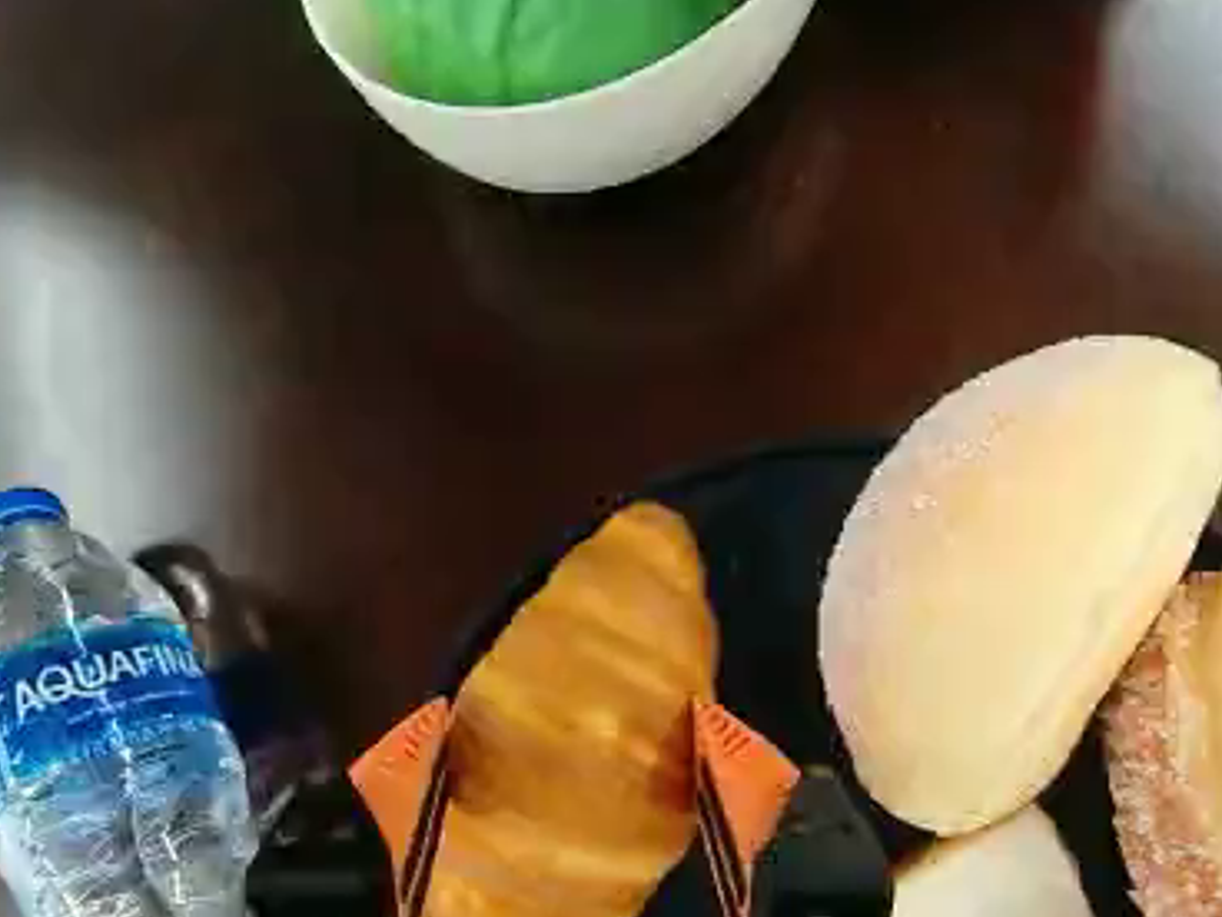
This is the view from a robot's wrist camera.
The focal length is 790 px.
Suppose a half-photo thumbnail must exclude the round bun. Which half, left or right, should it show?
Left

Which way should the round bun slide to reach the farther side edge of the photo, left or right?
Left

